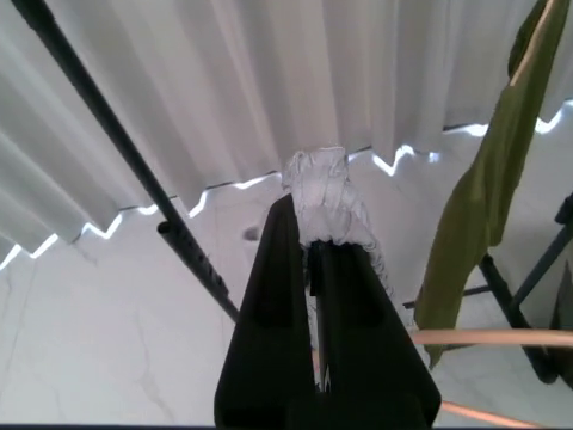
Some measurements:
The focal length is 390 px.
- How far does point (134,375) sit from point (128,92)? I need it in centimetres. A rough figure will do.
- Best guess: 92 cm.
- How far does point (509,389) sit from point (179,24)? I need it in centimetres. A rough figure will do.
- Best guess: 135 cm.
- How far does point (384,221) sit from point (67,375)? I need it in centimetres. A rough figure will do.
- Best guess: 125 cm.
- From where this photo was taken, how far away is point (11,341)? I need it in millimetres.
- Roughly 1416 mm.
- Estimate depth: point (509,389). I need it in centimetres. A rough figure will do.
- 106 cm.
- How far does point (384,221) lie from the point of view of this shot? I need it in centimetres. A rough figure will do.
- About 144 cm.
